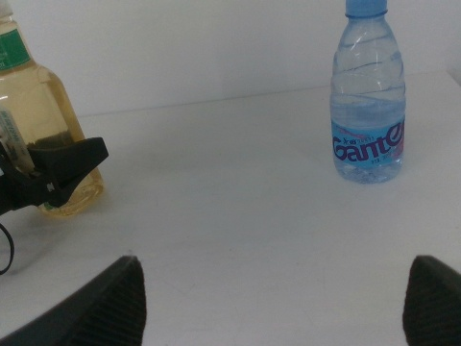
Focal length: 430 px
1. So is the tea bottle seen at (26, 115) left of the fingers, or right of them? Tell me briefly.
Looks like left.
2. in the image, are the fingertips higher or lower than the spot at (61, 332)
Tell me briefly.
In the image, the fingertips appear higher than the spot at (61, 332).
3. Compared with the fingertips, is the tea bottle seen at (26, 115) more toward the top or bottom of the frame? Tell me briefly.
The tea bottle seen at (26, 115) is nearer the top of the frame than the fingertips.
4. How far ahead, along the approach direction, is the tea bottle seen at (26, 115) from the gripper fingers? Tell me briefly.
Estimated 26.6cm.
